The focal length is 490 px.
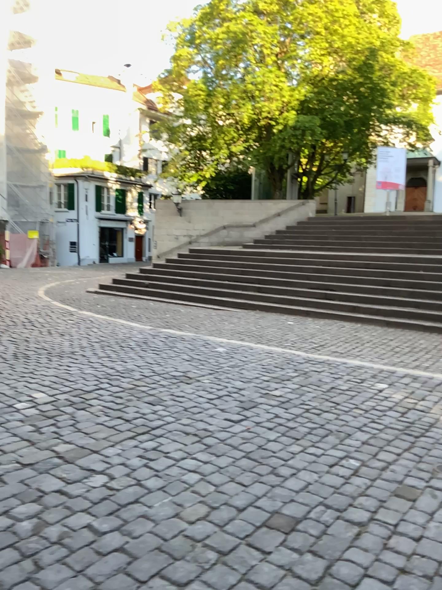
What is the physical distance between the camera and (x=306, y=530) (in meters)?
2.25

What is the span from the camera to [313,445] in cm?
331

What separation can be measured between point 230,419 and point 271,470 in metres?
0.92

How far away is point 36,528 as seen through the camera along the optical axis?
2180 mm

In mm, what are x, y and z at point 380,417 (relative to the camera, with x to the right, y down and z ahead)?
(1296, 1042, 3973)

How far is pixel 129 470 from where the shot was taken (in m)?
2.81

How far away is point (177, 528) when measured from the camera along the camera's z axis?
223 cm

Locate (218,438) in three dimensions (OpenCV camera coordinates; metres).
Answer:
(-0.01, 1.02, 3.36)

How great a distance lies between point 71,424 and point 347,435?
1.99 metres

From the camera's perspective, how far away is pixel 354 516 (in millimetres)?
2385

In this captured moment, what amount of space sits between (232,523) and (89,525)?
0.65 m

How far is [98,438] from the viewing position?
3.28 m

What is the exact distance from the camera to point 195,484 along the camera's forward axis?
266cm

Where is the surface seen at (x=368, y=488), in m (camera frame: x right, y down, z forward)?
(0.82, 1.10, 2.69)

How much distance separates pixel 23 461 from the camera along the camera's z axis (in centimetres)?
289
